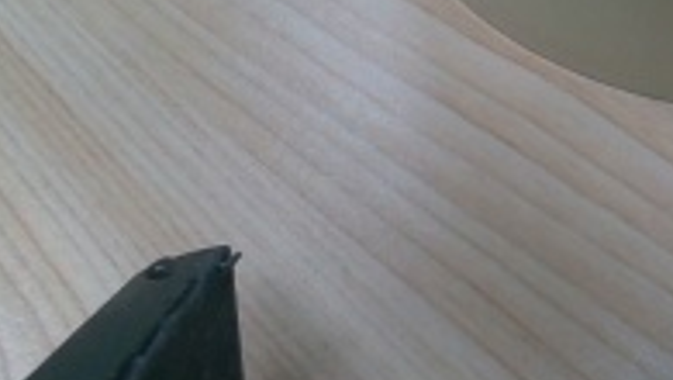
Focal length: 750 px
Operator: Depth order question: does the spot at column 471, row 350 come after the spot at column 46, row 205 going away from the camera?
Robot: No
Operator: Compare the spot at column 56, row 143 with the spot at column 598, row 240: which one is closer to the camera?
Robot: Closer: the spot at column 598, row 240
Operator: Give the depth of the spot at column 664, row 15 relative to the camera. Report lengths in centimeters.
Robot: It's about 10.8 cm away.
